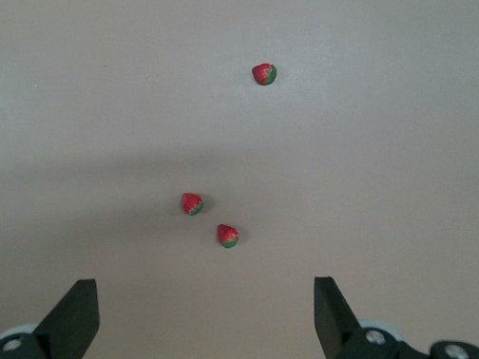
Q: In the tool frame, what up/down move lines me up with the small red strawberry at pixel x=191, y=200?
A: 66mm down.
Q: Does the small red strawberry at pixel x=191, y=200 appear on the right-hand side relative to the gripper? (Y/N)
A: N.
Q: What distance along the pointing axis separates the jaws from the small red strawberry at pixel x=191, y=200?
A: 401mm.
